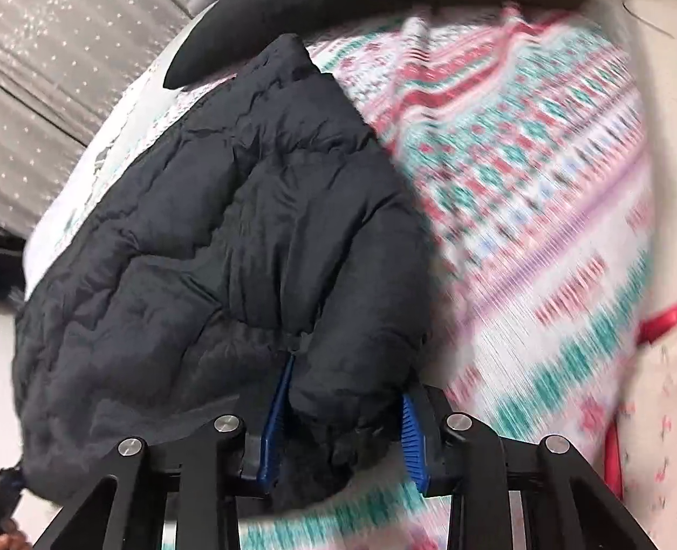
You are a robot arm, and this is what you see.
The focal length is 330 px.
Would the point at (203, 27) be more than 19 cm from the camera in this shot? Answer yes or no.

yes

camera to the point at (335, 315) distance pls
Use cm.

about 10.0 cm

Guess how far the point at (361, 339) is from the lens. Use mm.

about 92 mm

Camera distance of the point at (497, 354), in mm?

about 116 mm

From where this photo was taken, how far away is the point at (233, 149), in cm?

about 14.3 cm

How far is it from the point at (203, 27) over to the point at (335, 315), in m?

about 0.503 m

